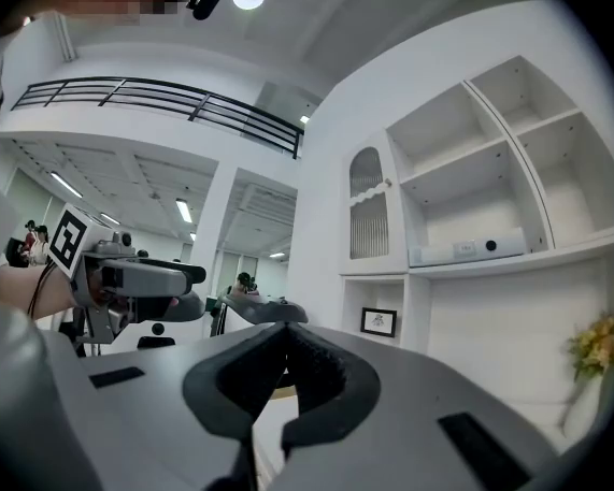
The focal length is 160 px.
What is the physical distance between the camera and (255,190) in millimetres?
2249

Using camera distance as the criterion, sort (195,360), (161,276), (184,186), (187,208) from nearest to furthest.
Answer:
(195,360) < (161,276) < (184,186) < (187,208)

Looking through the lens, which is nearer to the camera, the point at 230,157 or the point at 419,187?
the point at 419,187

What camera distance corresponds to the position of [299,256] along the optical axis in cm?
151.2

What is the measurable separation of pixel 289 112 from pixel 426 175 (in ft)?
12.714

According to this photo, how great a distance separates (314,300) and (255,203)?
6.684ft

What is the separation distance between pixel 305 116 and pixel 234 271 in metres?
5.215

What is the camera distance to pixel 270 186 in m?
1.879

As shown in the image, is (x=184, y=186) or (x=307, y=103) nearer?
(x=184, y=186)

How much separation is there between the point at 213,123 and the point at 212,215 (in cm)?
144.9

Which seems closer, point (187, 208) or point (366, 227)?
point (366, 227)

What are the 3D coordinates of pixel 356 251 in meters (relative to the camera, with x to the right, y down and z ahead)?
(0.200, 0.026, 0.649)

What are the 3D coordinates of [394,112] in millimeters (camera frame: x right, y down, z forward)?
(607, -888, 851)

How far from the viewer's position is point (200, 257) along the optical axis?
50.80 inches

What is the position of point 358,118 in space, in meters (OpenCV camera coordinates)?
(0.468, -1.091, 1.174)

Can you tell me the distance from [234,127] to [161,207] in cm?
277.2

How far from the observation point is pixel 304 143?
7.005 feet

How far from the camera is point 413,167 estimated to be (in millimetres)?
710

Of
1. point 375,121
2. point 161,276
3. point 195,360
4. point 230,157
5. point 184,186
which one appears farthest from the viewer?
point 184,186

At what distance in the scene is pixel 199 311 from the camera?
26.99 inches

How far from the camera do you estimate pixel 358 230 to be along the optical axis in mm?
665

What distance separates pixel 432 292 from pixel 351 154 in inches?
29.79

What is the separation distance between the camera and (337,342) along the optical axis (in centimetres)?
8.3
